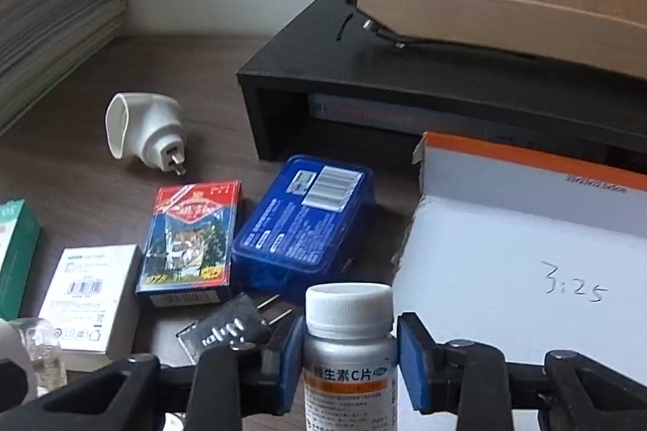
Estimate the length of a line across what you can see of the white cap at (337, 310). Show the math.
Physical size: about 2.5 cm
Edge pixels: (306, 310), (393, 310)
Apparent size = 393 - 306 = 87 px
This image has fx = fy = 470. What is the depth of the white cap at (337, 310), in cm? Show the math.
Depth = focal length * physical size / apparent size = 470 * 2.5 / 87 = 13.5 cm
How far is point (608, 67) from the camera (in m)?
0.258
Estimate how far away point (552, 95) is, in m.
0.256
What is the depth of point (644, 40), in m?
0.240
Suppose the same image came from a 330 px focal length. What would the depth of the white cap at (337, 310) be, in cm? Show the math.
Depth = focal length * physical size / apparent size = 330 * 2.5 / 87 = 9.5 cm
